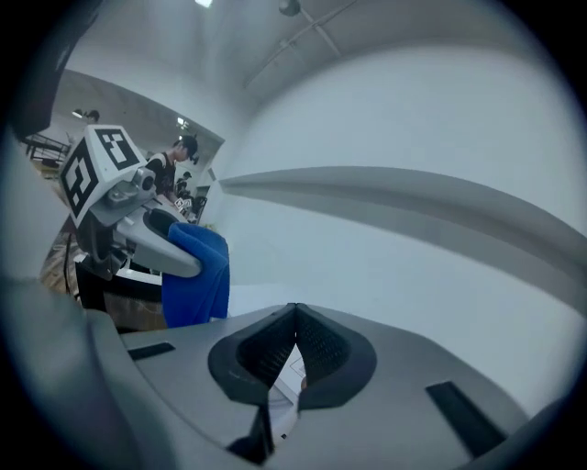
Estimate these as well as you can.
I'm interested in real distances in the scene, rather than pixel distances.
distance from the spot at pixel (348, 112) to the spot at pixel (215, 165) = 213 cm
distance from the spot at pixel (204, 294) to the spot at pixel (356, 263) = 52 cm
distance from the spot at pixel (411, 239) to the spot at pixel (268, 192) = 102 cm
